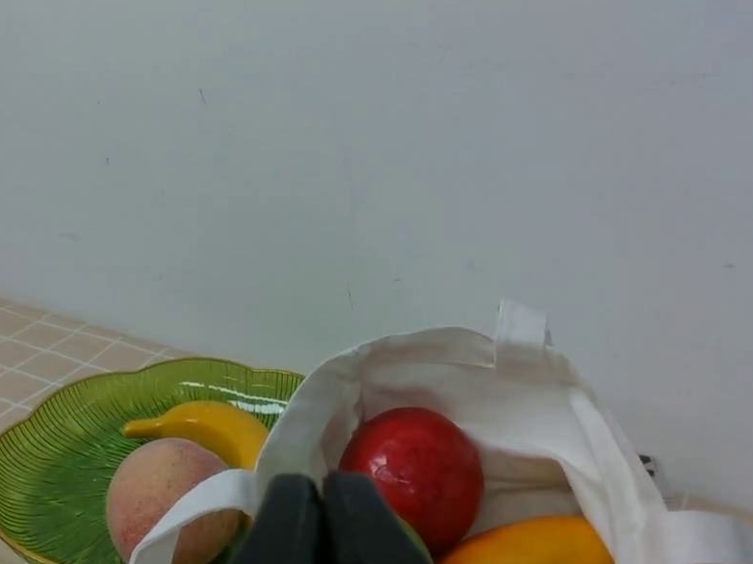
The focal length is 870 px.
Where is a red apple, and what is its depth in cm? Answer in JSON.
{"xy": [409, 448], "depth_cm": 47.0}
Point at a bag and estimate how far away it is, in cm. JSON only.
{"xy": [503, 384], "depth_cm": 48.6}
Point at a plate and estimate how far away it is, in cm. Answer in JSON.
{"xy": [54, 456], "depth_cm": 63.6}
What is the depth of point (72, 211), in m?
0.80
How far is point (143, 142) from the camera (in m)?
0.72
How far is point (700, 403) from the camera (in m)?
0.59
